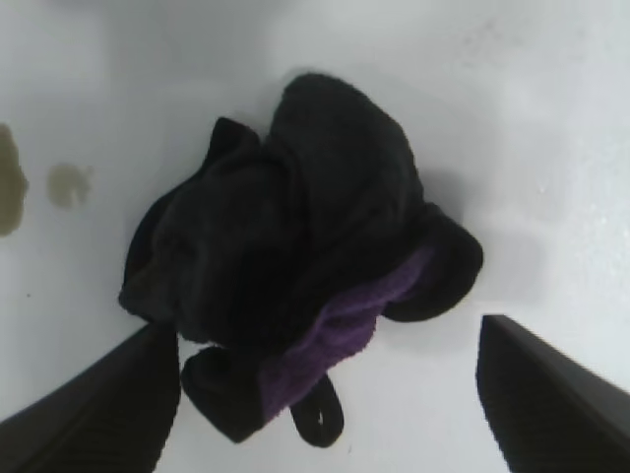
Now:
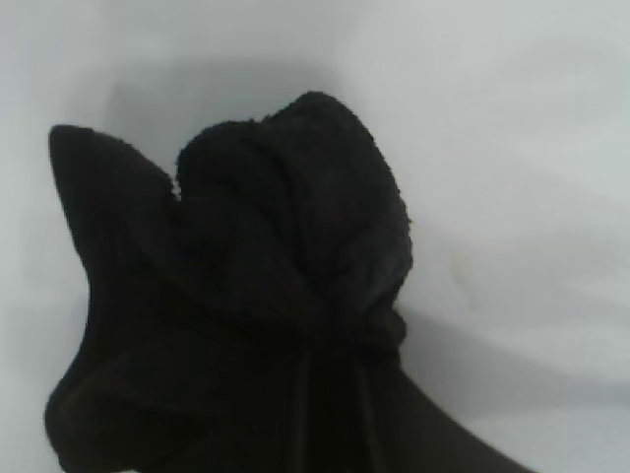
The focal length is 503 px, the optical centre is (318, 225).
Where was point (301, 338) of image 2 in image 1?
on the gripper
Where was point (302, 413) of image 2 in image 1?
on the gripper
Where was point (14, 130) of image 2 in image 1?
out of view
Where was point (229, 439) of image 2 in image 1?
on the gripper
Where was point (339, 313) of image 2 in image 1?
moved
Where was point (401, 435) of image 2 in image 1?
on the gripper
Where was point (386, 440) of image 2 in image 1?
on the gripper
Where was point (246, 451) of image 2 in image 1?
on the gripper
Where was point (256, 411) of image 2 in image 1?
on the gripper
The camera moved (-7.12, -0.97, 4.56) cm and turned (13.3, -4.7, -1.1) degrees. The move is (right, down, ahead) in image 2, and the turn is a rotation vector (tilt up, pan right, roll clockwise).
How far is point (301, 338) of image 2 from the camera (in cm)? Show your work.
In image 1: it moves with the camera, so can't triangulate
Estimated depth ≈ 10.5 cm
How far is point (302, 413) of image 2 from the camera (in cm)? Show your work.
In image 1: it moves with the camera, so can't triangulate
Estimated depth ≈ 8.0 cm
